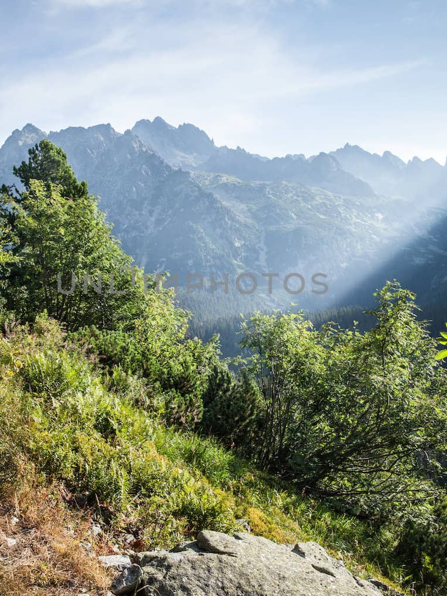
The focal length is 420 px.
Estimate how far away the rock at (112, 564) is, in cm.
426.2
